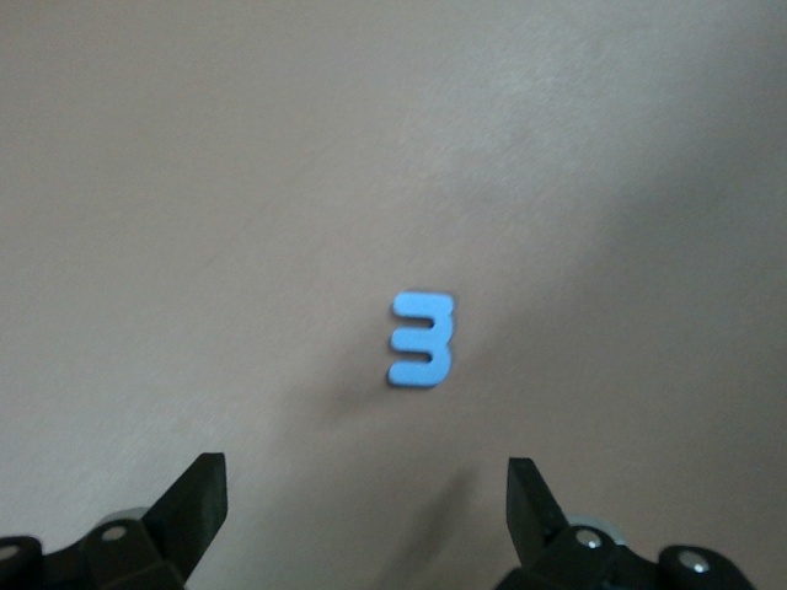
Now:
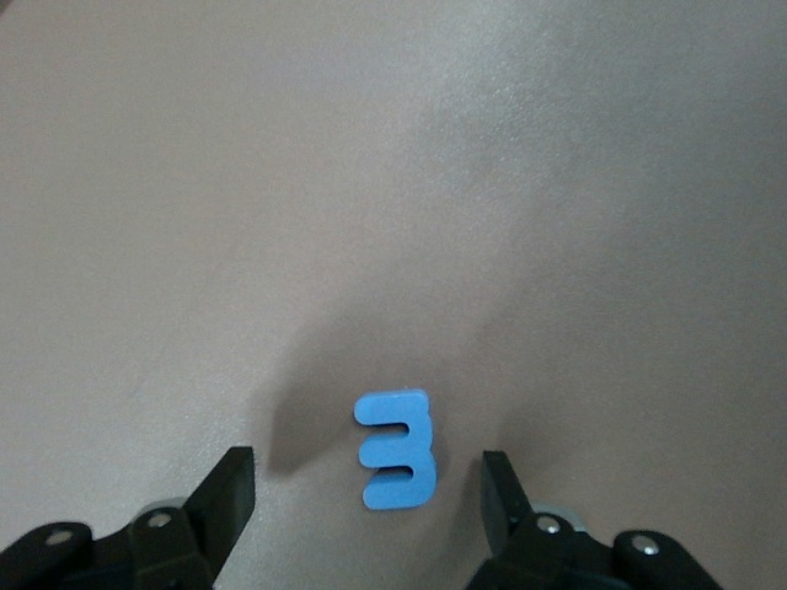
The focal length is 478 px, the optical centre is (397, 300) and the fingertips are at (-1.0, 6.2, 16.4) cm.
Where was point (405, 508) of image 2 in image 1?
[422, 385]
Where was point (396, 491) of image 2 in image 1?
[417, 370]
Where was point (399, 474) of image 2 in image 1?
[421, 358]
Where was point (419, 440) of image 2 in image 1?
[441, 334]
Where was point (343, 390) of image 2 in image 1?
[385, 286]
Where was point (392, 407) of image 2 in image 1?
[423, 305]
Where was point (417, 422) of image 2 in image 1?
[441, 319]
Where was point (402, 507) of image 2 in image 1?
[420, 384]
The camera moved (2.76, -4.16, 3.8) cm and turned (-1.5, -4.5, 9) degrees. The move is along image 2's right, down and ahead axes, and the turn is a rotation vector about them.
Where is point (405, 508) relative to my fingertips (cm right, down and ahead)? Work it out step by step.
In image 1: (422, 385)
Lens distortion: small
Without the rotation = (422, 385) rotated by (1.5, 4.5, -9) degrees = (472, 365)
Disparity in y = 365 − 508 = -143 px
Pixels from centre = 365 − 300 = 65 px
Depth = (focal length × move down − pixels from centre × move ahead) ÷ disparity = (478 × (-4.16) − 65 × 3.8) ÷ (-143) = (-1988.48 − 247) ÷ (-143) = -2235.48 ÷ (-143) = 15.6 cm
Right of the camera = (x − centre x) × depth ÷ focal length = (405 − 397) × 15.6 ÷ 478 = 0.3 cm
Down from the camera = (y − centre y) × depth ÷ focal length = (508 − 300) × 15.6 ÷ 478 = 6.8 cm
Offset = (right, down, depth) − fingertips = (0.3, 6.8, 15.6) − (-1.0, 6.2, 16.4) = (1.3, 0.6, -0.8) cm
If I closed now, would that point be between the fingertips? yes
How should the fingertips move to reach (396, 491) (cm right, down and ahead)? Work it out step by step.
In image 1: (417, 370)
Lens distortion: small
Without the rotation = (417, 370) rotated by (1.5, 4.5, -9) degrees = (464, 351)
Disparity in y = 351 − 491 = -140 px
Pixels from centre = 351 − 300 = 51 px
Depth = (focal length × move down − pixels from centre × move ahead) ÷ disparity = (478 × (-4.16) − 51 × 3.8) ÷ (-140) = (-1988.48 − 193.8) ÷ (-140) = -2182.28 ÷ (-140) = 15.6 cm
Right of the camera = (x − centre x) × depth ÷ focal length = (396 − 397) × 15.6 ÷ 478 = 0.0 cm
Down from the camera = (y − centre y) × depth ÷ focal length = (491 − 300) × 15.6 ÷ 478 = 6.2 cm
Offset = (right, down, depth) − fingertips = (0.0, 6.2, 15.6) − (-1.0, 6.2, 16.4) = (1.0, 0.0, -0.8) cm
If I closed now, would that point be between the fingertips? yes
